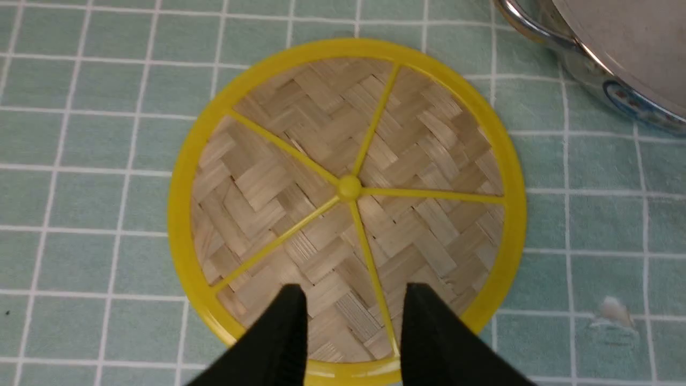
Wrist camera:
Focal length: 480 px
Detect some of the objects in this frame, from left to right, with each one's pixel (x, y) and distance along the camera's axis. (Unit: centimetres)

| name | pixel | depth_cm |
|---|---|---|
| yellow round woven tray | [351, 172] | 28.4 |
| silver metal pot | [631, 56] | 33.6 |

